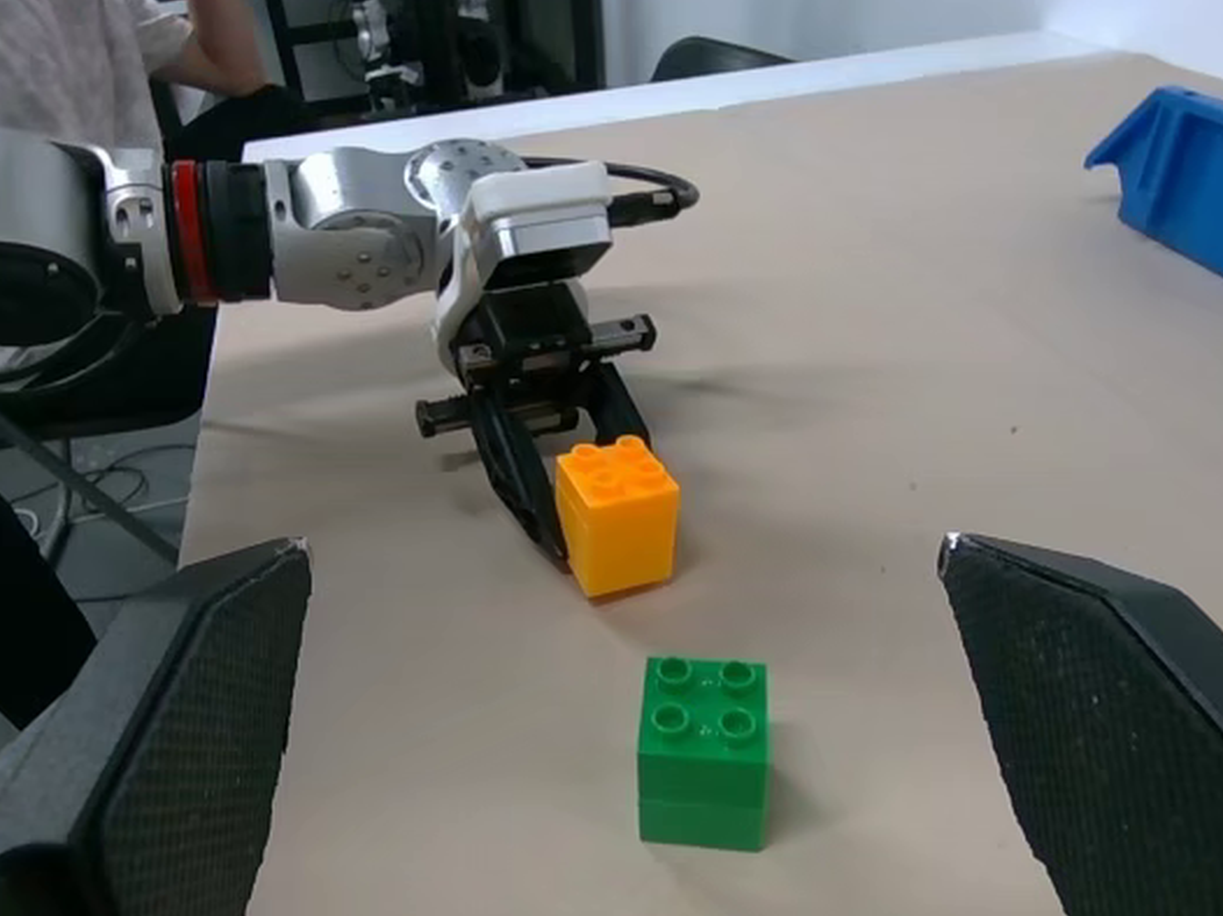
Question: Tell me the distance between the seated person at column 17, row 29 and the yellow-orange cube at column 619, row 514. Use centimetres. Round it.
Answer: ~90 centimetres.

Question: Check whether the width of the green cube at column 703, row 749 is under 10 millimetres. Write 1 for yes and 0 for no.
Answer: 0

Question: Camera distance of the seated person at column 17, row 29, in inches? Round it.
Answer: ~34 inches.

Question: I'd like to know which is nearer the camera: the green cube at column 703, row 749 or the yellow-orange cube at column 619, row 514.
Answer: The green cube.

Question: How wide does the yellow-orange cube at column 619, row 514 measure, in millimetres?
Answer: ~40 millimetres.

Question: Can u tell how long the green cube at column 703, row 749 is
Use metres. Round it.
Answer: ~0.05 metres.

